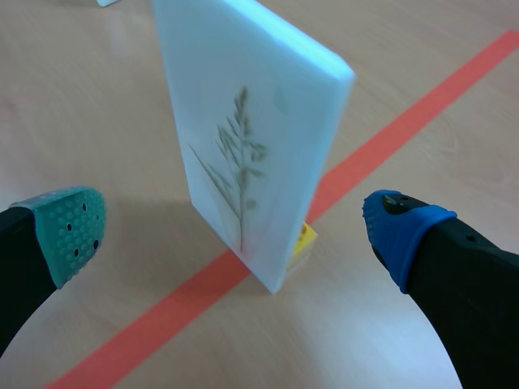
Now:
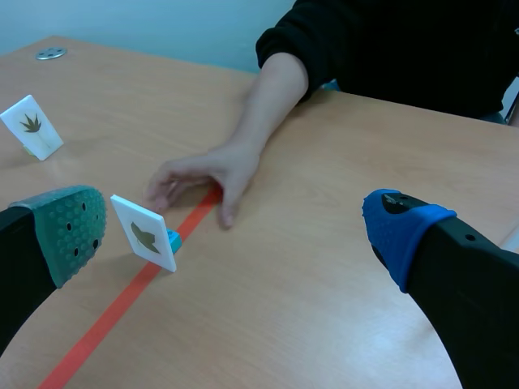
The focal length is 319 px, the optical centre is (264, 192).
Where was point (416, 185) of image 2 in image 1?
out of view
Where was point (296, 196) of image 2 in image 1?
out of view
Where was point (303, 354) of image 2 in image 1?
out of view
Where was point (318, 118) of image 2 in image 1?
out of view
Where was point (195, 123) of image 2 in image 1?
[350, 12]
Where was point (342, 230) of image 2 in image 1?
out of view
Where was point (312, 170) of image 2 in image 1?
out of view
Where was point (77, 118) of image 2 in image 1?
out of view
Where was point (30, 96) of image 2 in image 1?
out of view
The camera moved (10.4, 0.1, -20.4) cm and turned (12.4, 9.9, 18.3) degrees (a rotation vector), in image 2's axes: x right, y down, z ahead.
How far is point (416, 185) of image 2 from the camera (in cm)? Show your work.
In image 1: out of view, so can't triangulate
Depth ≈ 45.4 cm
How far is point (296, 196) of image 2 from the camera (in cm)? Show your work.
In image 1: out of view, so can't triangulate
Depth ≈ 44.7 cm
